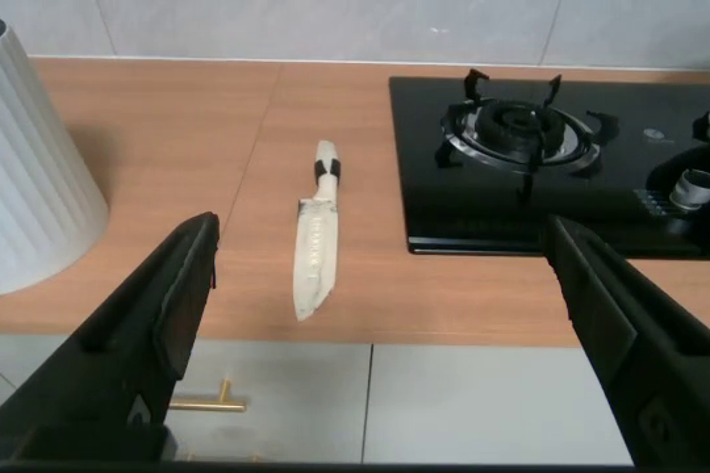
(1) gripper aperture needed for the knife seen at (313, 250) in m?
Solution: around 0.044 m
